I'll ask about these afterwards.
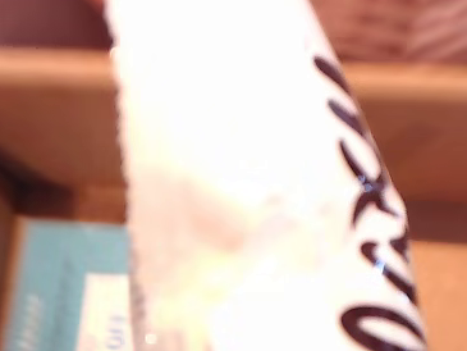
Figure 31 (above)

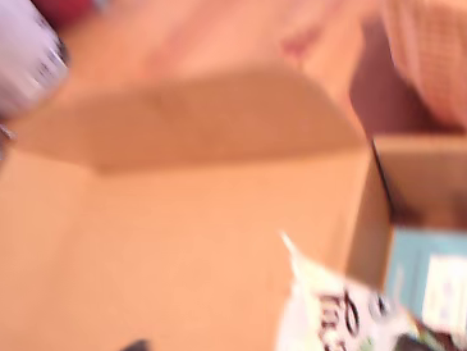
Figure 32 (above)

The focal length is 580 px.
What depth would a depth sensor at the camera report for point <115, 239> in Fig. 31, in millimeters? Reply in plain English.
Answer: Estimated at 178 millimeters.
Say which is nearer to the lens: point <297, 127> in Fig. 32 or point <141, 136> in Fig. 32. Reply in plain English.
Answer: Looks like point <297, 127> in Fig. 32.
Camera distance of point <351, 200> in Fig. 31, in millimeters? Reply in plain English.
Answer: It's 66 millimeters away.
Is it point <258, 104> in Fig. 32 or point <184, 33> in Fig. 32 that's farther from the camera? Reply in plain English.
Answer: The more distant is point <184, 33> in Fig. 32.
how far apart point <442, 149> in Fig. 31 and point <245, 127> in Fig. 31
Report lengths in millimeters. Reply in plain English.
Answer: They're about 90 millimeters apart.
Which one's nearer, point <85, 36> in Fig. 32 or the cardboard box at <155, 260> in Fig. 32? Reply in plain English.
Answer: Closer: the cardboard box at <155, 260> in Fig. 32
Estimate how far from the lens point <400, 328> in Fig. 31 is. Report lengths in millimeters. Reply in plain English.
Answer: The depth is 63 millimeters.
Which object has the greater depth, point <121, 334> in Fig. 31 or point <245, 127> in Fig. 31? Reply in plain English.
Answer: That would be point <121, 334> in Fig. 31.
